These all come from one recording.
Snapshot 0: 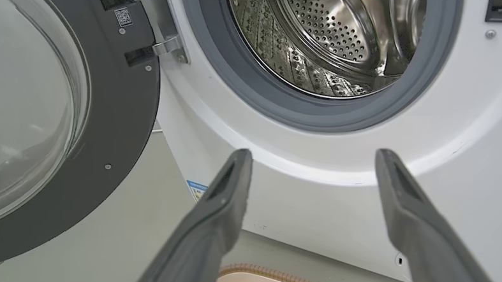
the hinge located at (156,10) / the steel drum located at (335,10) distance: 0.42 metres
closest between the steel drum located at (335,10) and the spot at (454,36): the spot at (454,36)
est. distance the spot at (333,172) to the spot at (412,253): 0.40 metres
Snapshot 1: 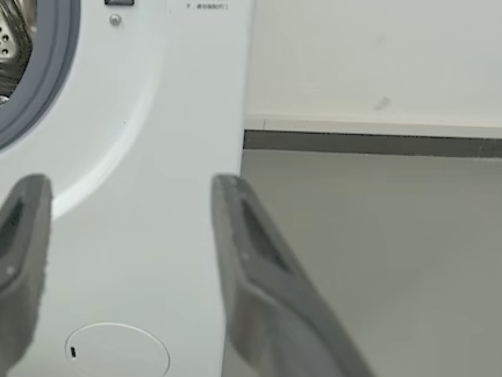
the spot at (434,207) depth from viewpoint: 1.05 metres
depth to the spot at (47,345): 0.60 metres
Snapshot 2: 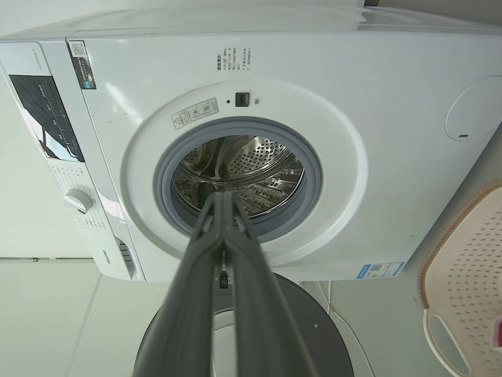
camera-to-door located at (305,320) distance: 0.59 metres
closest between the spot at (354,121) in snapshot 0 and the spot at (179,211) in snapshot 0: the spot at (354,121) in snapshot 0
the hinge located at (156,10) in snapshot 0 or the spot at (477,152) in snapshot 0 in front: the spot at (477,152) in snapshot 0
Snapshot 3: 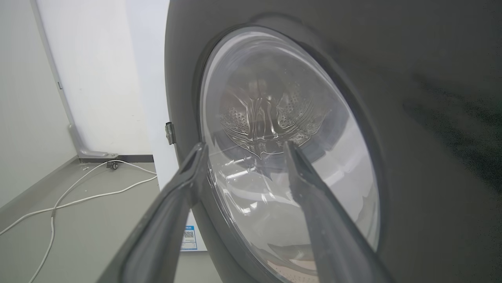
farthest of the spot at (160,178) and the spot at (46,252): the spot at (46,252)
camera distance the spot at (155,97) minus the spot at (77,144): -0.65 metres
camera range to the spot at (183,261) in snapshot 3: 0.60 metres
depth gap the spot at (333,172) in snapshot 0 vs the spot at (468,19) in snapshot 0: 0.20 metres
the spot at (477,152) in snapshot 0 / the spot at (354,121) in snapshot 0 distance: 0.15 metres
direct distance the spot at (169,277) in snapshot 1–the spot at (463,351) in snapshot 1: 0.44 metres
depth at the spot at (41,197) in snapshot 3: 0.84 metres
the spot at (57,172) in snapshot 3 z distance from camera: 0.93 metres
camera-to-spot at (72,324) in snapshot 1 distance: 0.59 metres
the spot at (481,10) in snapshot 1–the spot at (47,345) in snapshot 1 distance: 0.86 metres
